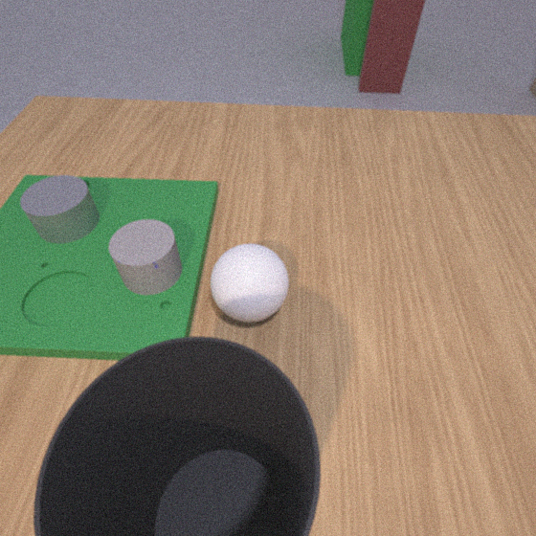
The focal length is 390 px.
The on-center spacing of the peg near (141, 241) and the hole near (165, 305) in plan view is 3.6 cm.
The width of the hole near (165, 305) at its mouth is 0.8 cm.
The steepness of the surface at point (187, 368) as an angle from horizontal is 90°.
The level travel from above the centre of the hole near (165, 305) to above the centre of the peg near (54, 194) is 13.4 cm.
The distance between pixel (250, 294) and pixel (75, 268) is 15.4 cm.
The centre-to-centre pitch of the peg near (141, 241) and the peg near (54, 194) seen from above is 10.2 cm.
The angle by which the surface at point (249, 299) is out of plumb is 29°.
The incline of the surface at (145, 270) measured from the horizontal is 90°.
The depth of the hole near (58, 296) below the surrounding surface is 0.3 cm.
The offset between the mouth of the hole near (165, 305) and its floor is 0.4 cm.
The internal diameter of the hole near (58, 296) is 5.2 cm.
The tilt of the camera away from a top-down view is 40°.
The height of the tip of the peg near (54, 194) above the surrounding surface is 3.2 cm.
